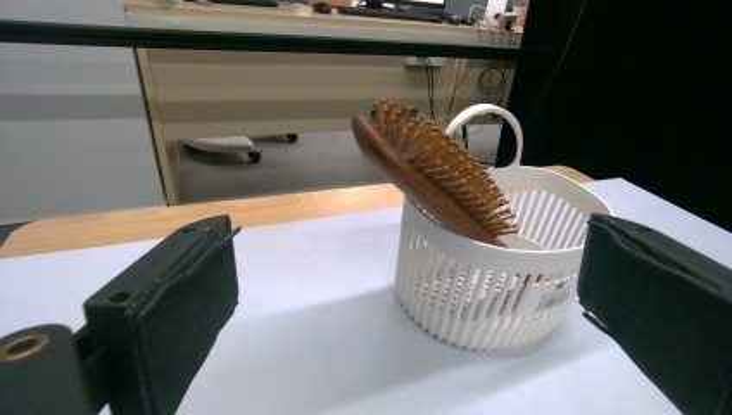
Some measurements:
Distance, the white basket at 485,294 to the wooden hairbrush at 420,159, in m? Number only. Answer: 0.107
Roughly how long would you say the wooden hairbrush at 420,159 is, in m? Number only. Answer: 0.110
